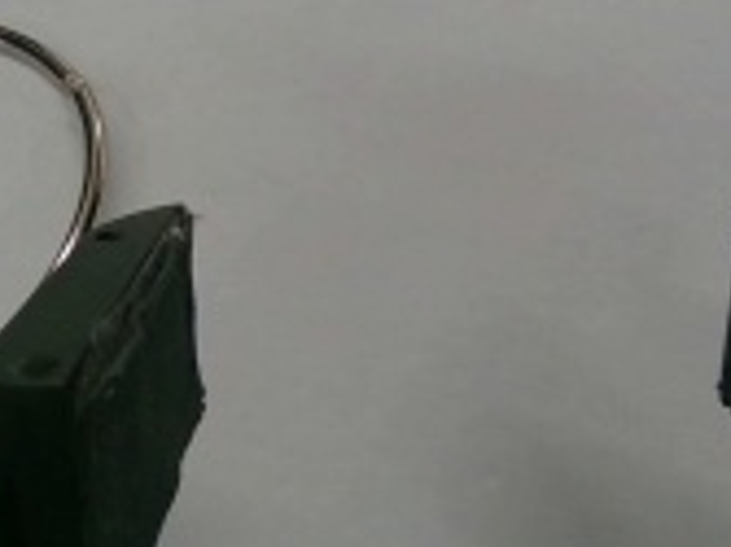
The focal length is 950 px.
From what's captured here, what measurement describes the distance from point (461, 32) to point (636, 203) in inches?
1.89

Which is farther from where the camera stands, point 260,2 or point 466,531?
point 260,2

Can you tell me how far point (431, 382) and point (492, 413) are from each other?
10 mm

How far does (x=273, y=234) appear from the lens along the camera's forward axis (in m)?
0.160

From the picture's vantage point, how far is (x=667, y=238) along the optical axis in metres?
0.153

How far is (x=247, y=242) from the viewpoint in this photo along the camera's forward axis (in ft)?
0.523

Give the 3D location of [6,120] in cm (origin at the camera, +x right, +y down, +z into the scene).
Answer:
(-6.7, -2.9, 17.7)

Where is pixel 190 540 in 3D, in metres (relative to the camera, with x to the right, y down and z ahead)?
(-0.025, 0.037, 0.136)

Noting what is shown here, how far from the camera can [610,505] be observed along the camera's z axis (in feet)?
0.438

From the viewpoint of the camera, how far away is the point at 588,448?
13.8cm

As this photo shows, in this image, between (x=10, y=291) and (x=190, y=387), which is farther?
(x=10, y=291)

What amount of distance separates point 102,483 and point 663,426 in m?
0.091

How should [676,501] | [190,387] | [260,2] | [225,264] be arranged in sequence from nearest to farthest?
[190,387] < [676,501] < [225,264] < [260,2]

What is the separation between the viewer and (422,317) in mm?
150

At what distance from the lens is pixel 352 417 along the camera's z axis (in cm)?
14.3

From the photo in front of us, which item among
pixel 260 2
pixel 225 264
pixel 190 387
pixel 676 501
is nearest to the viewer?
pixel 190 387

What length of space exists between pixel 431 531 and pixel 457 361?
0.085 feet

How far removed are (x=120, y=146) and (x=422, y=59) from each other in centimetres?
5.7

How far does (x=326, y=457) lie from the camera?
0.461 feet

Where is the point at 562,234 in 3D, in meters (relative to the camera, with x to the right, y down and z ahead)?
(0.032, -0.007, 0.155)

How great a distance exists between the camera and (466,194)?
0.524 feet

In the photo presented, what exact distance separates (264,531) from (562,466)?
0.043 metres

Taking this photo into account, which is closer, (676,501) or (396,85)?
(676,501)
